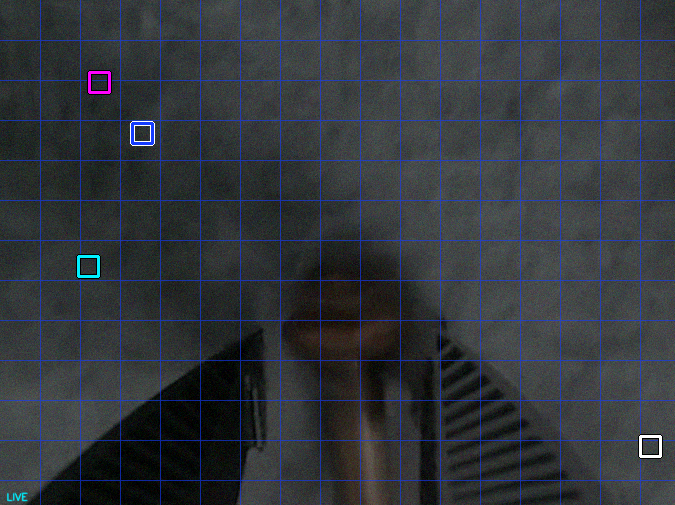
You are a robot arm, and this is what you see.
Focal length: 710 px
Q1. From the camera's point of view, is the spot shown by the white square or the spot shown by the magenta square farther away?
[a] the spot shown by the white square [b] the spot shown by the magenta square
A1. [a]

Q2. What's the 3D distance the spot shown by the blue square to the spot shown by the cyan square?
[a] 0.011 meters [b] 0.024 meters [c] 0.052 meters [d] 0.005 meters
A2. [b]

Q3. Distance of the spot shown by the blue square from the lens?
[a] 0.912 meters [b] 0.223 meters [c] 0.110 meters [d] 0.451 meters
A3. [c]

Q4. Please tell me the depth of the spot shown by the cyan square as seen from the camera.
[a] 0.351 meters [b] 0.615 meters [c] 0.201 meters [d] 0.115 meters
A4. [d]

